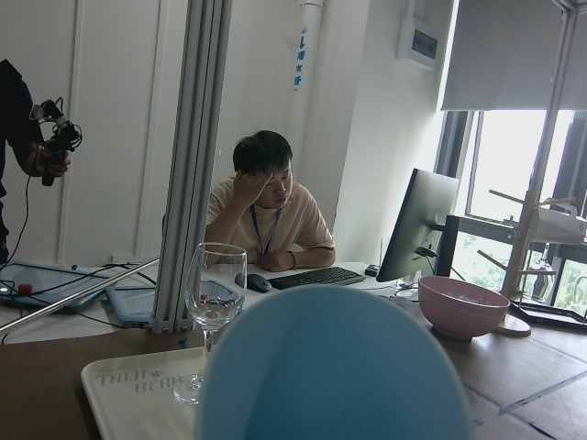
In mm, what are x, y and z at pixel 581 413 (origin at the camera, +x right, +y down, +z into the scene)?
(464, 310, 683)

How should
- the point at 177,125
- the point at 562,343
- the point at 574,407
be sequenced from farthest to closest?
the point at 562,343 → the point at 574,407 → the point at 177,125

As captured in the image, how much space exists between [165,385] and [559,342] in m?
0.932

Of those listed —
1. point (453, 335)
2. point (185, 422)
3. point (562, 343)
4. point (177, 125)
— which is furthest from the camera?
point (562, 343)

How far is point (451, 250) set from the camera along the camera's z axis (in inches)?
53.42

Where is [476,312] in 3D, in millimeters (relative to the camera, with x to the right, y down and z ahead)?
(378, 186, 883)

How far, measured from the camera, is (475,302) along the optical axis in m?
1.037

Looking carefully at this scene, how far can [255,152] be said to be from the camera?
1401 millimetres

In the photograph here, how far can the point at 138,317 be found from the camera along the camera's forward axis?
36.62 inches

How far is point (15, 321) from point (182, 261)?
40.3 cm

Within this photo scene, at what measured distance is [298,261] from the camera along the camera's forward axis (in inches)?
67.62

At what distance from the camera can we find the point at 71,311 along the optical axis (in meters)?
0.942

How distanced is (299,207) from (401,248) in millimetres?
614

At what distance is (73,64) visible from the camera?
2.267 m

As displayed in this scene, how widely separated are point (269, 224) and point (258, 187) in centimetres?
29.1

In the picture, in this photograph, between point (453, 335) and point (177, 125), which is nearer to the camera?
point (177, 125)

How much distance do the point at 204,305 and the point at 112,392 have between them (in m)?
0.160

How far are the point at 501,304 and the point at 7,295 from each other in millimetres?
1102

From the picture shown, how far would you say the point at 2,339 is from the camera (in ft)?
2.556

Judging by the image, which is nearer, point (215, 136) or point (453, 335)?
point (215, 136)

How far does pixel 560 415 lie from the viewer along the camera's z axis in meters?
0.664

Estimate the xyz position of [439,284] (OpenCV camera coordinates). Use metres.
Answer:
(0.374, 0.160, 1.094)

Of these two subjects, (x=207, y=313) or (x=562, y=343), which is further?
(x=562, y=343)
